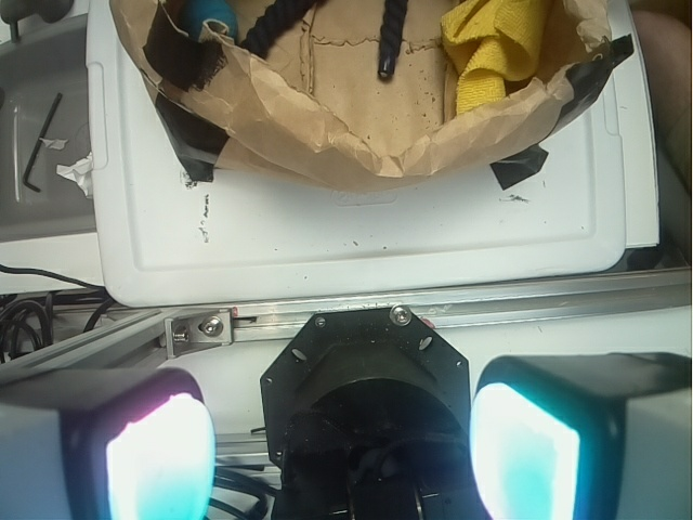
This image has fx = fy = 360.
- Find the depth of pixel (x=306, y=21).
- Pixel (x=306, y=21) lies at roughly 0.265 metres from the camera.
- distance from camera to the bag at (x=325, y=129)?
- The bag at (x=325, y=129) lies at roughly 0.159 metres from the camera.
- What is the distance between the camera and pixel (x=439, y=194)?
- The estimated depth of pixel (x=439, y=194) from the camera is 0.278 metres.
- Estimate the camera's range to pixel (x=582, y=340).
- Looking through the camera, pixel (x=582, y=340) is about 0.280 metres away.
- For this image, determine the depth of pixel (x=269, y=205).
- From where the picture was taken, pixel (x=269, y=205) is about 0.282 metres away.
- Give me the depth of pixel (x=495, y=189).
- The camera sees pixel (x=495, y=189) at a depth of 0.276 metres.
- Give me the direct distance from the bag at (x=325, y=129) to pixel (x=221, y=242).
- The vector from the bag at (x=325, y=129) to pixel (x=221, y=242) has a length of 0.157 metres.
- How far is pixel (x=221, y=242) from me, looking through this camera?
- From the lens, pixel (x=221, y=242) is about 0.285 metres away.
